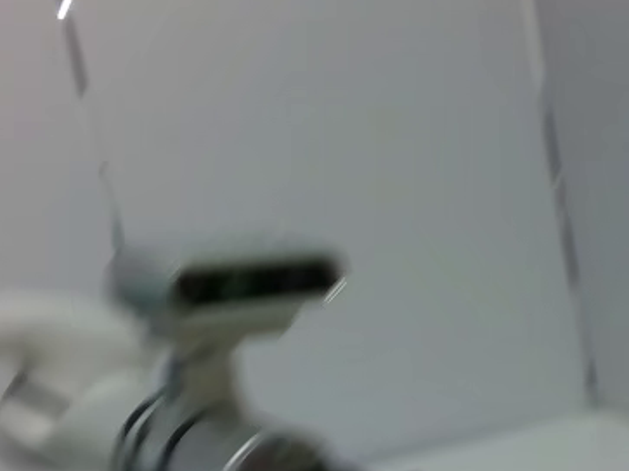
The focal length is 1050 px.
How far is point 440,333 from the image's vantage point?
947 mm

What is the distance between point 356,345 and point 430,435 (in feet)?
0.37

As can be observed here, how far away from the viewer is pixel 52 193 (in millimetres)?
863

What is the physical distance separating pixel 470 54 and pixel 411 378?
296 millimetres

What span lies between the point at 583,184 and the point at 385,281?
196mm

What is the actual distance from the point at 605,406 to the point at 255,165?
1.311 ft

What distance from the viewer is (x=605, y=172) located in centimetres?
88.4

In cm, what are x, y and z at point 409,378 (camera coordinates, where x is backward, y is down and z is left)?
(-94.2, 13.0, -8.6)

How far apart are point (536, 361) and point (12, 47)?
0.53 metres

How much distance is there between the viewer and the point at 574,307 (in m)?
0.98

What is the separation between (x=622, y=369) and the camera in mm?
926

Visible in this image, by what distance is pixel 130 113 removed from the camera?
0.88m

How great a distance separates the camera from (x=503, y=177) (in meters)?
0.95

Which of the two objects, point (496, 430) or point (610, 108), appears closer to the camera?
point (610, 108)

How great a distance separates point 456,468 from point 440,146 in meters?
0.29

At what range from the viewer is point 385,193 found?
92.9 centimetres

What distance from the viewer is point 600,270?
925 millimetres

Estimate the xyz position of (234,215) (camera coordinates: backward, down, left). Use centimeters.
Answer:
(-89.8, -1.7, 6.7)

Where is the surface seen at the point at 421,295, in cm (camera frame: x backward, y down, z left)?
(-94.2, 5.4, -9.7)

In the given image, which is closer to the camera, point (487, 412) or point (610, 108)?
point (610, 108)
